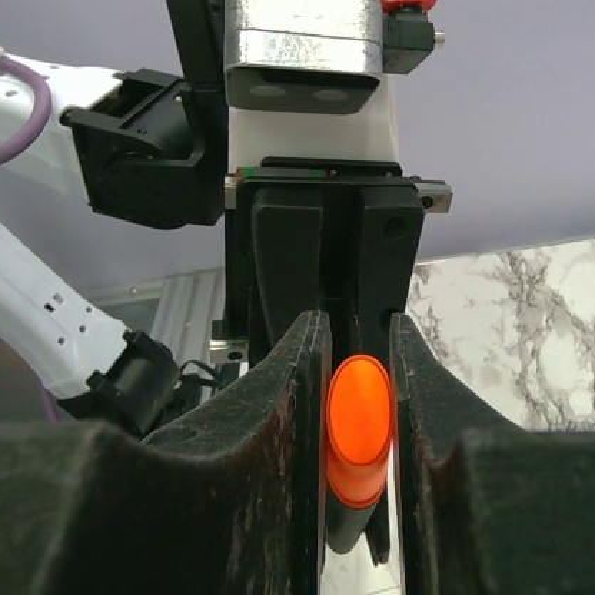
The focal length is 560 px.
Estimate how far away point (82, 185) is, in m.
0.276
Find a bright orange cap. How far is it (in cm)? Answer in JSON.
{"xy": [358, 409], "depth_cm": 12.4}
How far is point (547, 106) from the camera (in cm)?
70.2
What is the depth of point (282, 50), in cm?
14.9
